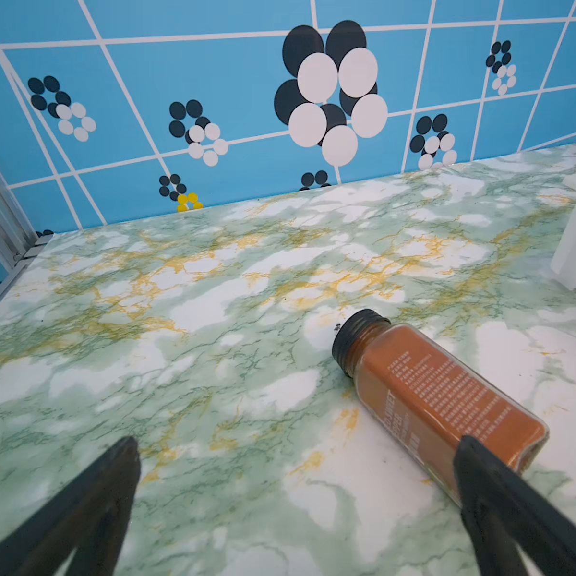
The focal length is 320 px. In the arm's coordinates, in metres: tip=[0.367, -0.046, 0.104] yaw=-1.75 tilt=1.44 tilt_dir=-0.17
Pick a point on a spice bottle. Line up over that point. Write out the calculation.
Spice bottle: pixel (423, 392)
Going straight down, the gripper lands at: (310, 572)
Offset right in the picture ≈ 0.063 m
Offset up in the picture ≈ 0.051 m
Picture right, in the arm's axes = (cos(yaw), sin(yaw)) = (cos(-1.75), sin(-1.75)) = (-0.178, -0.984)
Picture up, in the arm's axes = (-sin(yaw), cos(yaw)) = (0.984, -0.178)
Move = offset right × picture right + offset up × picture up = 0.063 × (-0.178, -0.984) + 0.051 × (0.984, -0.178) = (0.039, -0.071) m
Goal = tip + move = (0.367, -0.046) + (0.039, -0.071) = (0.406, -0.117) m
Length of the move = √(0.039² + (-0.071)²) = 0.081 m
Lined up to begin with (within 0.02 m)? 0.081 ≥ 0.02, so no
